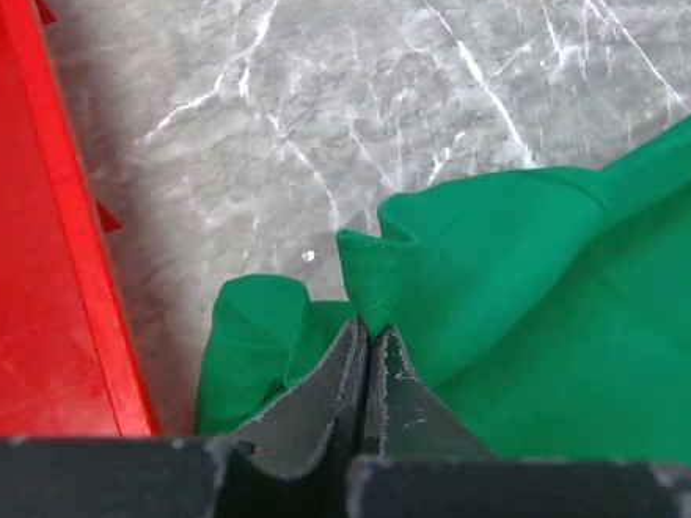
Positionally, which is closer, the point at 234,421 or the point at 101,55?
the point at 234,421

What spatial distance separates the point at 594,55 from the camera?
0.391 m

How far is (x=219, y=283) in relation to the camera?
35.0 centimetres

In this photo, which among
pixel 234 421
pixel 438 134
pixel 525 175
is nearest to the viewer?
pixel 234 421

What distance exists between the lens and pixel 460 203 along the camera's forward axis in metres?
0.346

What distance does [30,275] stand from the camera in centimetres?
34.8

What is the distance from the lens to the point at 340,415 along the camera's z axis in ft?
0.294

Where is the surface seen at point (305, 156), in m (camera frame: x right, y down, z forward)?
(-0.023, -0.062, 0.373)

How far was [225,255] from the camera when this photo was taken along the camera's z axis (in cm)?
35.5

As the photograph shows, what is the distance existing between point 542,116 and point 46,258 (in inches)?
11.91

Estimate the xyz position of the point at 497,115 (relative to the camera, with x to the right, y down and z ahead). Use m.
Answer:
(0.095, -0.090, 0.379)

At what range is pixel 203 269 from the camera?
13.88 inches

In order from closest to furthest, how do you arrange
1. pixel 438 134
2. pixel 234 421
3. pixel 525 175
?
pixel 234 421 < pixel 525 175 < pixel 438 134

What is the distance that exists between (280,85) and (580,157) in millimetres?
191

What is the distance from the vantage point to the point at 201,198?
366 mm

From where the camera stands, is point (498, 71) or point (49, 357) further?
point (498, 71)

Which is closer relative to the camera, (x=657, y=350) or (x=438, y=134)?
(x=657, y=350)

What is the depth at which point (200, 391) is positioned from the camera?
330 millimetres

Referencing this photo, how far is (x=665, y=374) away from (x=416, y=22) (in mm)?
266

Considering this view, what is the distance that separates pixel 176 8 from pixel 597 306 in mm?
321

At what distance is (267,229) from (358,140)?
7.8 centimetres

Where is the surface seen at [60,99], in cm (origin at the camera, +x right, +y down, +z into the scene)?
(-13.4, -7.5, 30.1)

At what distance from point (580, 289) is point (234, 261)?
19.6cm
